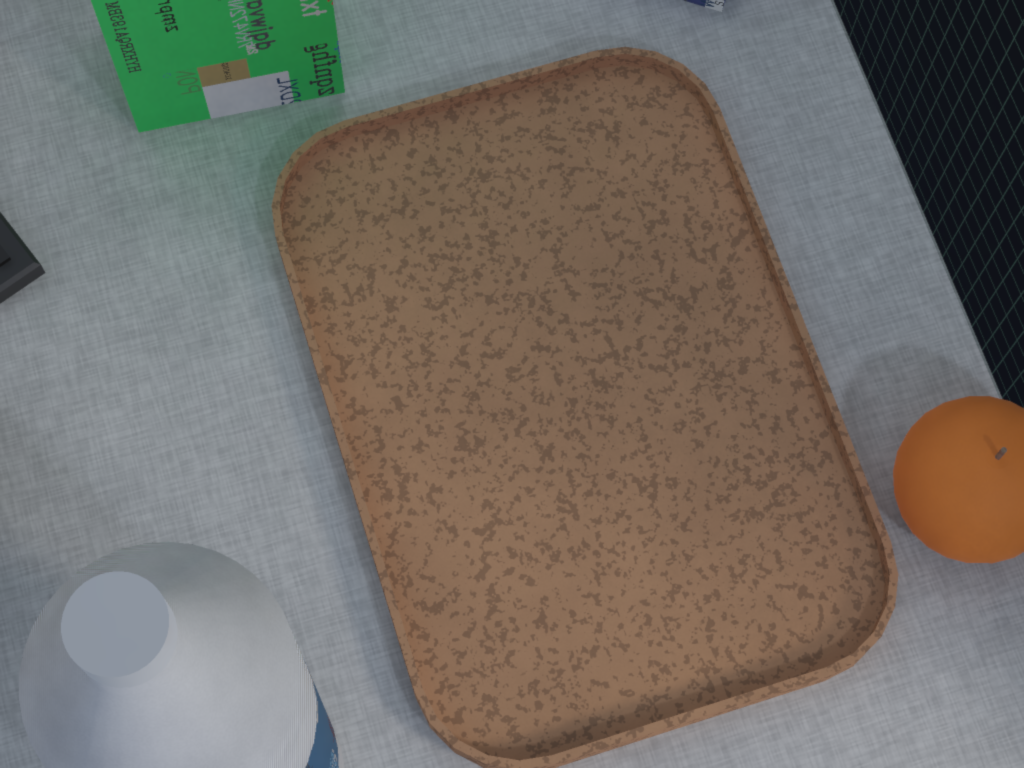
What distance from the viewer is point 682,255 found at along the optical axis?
3.011ft

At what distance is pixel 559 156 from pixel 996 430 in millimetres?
247

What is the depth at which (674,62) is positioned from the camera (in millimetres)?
938

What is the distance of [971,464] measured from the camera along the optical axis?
820 mm

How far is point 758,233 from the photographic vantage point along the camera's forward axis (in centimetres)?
91.4

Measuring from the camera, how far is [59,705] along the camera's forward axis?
585 millimetres

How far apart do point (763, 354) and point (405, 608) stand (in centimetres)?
20.2

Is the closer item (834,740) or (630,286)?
(834,740)

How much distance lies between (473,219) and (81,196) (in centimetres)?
18.6

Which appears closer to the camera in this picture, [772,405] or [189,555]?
[189,555]

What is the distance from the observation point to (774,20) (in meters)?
0.963

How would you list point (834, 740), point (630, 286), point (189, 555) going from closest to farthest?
1. point (189, 555)
2. point (834, 740)
3. point (630, 286)

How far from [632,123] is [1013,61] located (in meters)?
0.317

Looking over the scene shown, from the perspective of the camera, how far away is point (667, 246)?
91.9 cm

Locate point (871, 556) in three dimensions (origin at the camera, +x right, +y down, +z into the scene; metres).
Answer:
(0.160, 0.077, 0.871)

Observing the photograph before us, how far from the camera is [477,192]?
3.040 feet

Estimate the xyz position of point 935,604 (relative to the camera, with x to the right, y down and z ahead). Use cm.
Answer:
(18.8, 9.8, 86.8)

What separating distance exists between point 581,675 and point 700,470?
0.108m

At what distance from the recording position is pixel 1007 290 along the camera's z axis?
4.115 feet

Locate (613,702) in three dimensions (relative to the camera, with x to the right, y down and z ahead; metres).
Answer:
(0.044, 0.138, 0.848)

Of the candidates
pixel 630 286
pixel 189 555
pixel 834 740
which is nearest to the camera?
pixel 189 555

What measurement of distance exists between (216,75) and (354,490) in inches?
8.04

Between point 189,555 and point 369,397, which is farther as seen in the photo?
point 369,397
